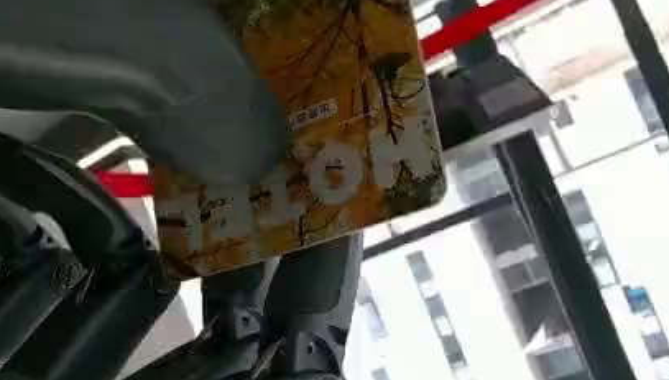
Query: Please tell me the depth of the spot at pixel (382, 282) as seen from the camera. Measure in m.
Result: Around 3.8 m
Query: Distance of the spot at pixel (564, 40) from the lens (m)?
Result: Around 3.4 m
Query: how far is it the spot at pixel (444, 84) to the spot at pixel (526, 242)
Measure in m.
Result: Around 2.5 m
